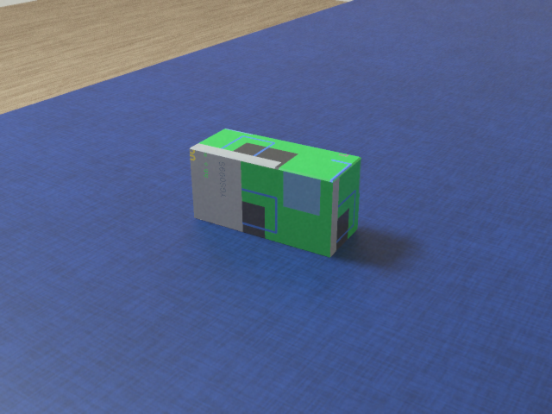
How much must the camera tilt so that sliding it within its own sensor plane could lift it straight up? 27 deg
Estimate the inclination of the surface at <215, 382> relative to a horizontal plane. 0 deg
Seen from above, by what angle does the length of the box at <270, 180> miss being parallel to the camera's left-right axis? 30 deg
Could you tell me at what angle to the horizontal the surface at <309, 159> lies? 0 deg
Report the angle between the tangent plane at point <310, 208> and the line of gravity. 0 deg
